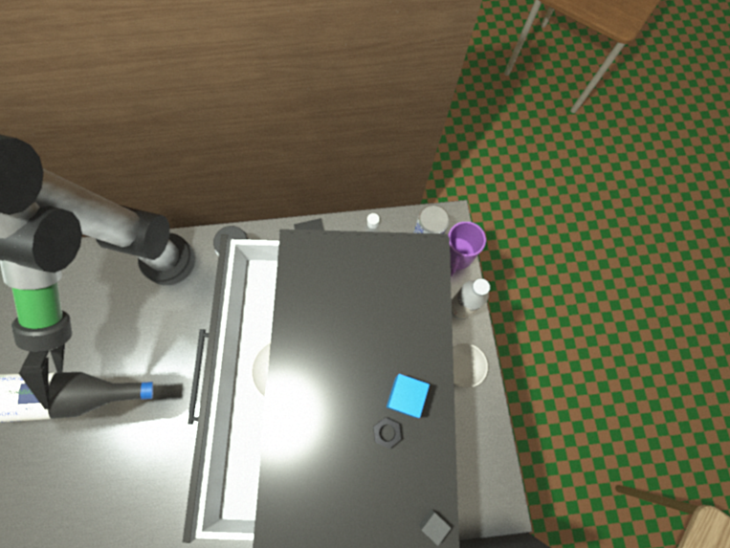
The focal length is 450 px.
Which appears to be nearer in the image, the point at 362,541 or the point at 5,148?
the point at 5,148

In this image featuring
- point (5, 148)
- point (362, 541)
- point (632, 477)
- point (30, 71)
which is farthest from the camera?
point (632, 477)

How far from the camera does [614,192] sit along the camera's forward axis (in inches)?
83.23

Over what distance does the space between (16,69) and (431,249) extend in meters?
0.921

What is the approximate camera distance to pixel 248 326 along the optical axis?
33.84 inches

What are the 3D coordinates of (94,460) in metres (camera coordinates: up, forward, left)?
(-0.379, 0.905, 0.551)

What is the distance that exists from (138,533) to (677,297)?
214.2 centimetres

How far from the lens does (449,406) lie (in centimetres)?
70.7

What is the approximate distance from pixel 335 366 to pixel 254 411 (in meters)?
0.206

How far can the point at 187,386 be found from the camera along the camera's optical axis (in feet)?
3.122

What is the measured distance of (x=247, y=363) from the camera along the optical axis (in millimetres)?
839

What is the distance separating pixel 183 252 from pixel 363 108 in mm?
575

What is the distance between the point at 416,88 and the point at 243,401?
829mm

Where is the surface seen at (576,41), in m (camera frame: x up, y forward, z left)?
(1.212, 2.373, -1.100)

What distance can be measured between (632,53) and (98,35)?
98.75 inches

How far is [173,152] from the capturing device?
49.21 inches

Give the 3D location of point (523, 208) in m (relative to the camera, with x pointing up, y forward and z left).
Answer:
(0.304, 2.083, -0.728)

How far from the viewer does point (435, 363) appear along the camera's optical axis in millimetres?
726

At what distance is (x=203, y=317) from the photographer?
3.271ft

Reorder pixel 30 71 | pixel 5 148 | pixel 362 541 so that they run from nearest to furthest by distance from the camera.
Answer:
pixel 5 148
pixel 362 541
pixel 30 71

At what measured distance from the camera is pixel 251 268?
2.935 ft

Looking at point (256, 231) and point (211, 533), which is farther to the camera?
point (256, 231)
